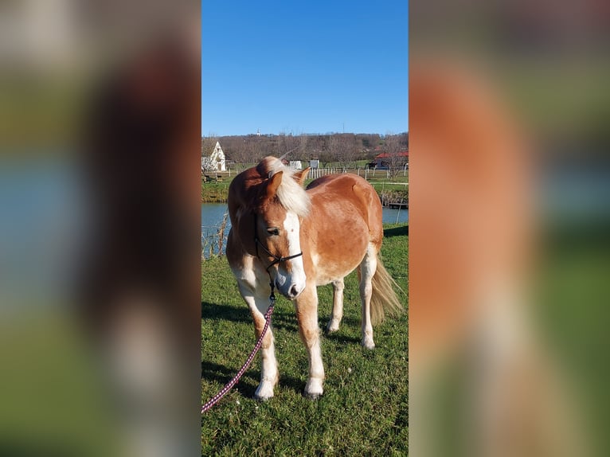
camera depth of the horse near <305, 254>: 3.26 m
